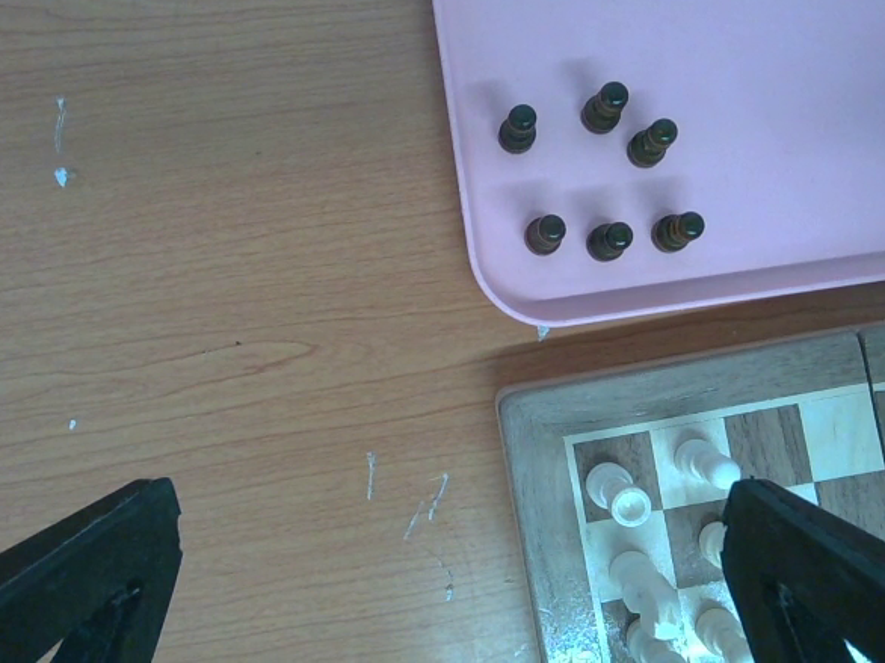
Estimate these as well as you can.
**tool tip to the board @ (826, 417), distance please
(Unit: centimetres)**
~20cm.

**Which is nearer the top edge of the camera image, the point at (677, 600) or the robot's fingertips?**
The robot's fingertips.

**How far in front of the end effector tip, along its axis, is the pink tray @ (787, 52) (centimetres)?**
~21cm.

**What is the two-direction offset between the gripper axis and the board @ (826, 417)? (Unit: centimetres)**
15cm to the right, 6cm down.

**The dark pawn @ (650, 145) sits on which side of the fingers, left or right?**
Right.

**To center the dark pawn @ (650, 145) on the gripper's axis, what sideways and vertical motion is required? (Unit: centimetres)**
8cm to the right, 3cm up.

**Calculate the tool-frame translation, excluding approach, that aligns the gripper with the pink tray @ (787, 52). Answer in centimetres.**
15cm to the right, 6cm up.

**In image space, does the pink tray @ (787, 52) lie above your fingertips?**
Yes.

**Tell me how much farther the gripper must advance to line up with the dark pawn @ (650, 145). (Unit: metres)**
~0.17m.

